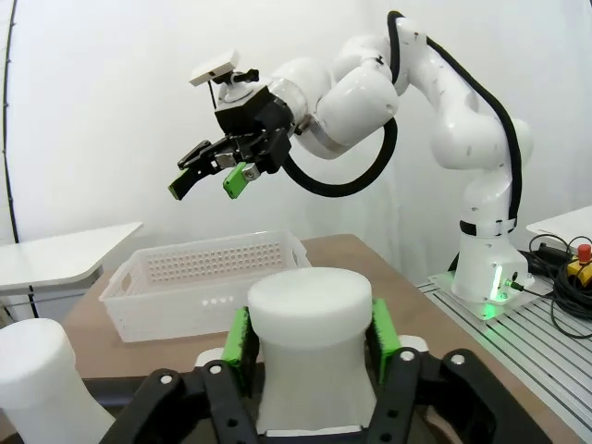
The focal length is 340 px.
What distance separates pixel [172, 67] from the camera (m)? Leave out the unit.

1.19

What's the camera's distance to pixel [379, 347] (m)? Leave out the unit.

0.12

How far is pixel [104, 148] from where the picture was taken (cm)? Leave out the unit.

120

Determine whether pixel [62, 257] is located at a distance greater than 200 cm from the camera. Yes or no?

no

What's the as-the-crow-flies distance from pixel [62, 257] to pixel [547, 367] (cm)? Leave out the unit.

124

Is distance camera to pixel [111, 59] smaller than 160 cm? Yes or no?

yes

